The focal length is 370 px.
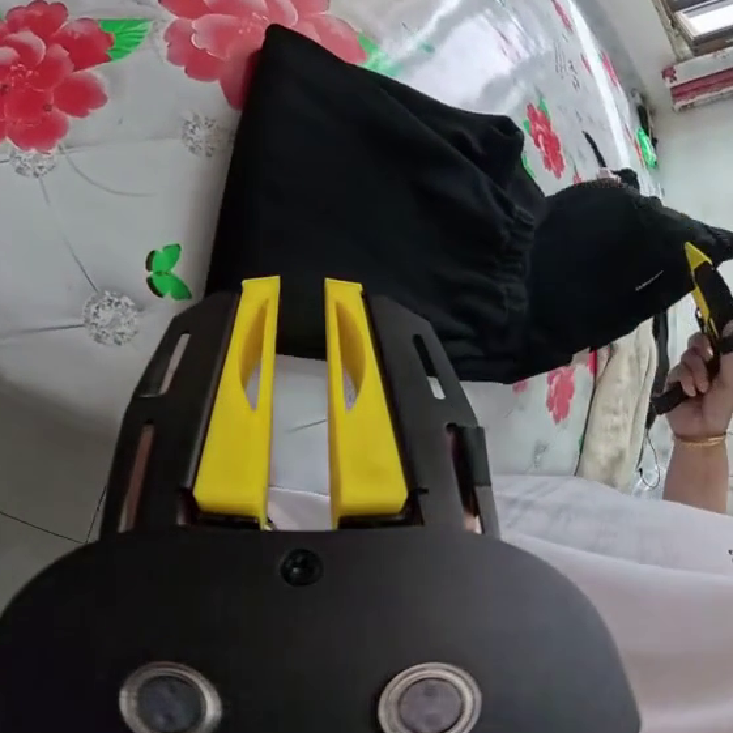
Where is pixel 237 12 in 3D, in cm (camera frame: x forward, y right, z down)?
(20.6, -10.6, -30.7)

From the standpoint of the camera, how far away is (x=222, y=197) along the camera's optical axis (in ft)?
0.744

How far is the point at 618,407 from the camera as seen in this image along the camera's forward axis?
748mm

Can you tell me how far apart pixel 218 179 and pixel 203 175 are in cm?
1.2

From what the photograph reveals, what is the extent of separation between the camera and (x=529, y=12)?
601 millimetres

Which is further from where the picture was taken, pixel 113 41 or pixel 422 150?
pixel 422 150

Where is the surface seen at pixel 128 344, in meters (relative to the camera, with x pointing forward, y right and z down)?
(0.203, -0.150, -0.008)

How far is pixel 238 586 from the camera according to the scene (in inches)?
1.99

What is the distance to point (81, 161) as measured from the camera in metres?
0.165

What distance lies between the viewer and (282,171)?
0.246 metres

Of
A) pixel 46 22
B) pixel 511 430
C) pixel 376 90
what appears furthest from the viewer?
pixel 511 430

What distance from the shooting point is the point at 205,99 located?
0.209m

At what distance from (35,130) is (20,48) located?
0.078m

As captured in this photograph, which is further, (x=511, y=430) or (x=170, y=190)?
(x=511, y=430)

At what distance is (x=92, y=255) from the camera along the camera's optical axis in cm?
18.1

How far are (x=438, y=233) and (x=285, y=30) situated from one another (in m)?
0.243

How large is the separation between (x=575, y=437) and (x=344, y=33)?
790mm

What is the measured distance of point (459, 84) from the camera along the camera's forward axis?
1.308 ft

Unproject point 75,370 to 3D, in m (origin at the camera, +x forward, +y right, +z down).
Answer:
(0.186, -0.181, 0.012)

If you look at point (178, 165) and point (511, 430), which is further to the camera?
point (511, 430)

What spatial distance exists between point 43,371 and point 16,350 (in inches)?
0.90

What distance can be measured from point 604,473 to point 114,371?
3.003ft

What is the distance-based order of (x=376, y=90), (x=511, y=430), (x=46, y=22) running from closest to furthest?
1. (x=46, y=22)
2. (x=376, y=90)
3. (x=511, y=430)
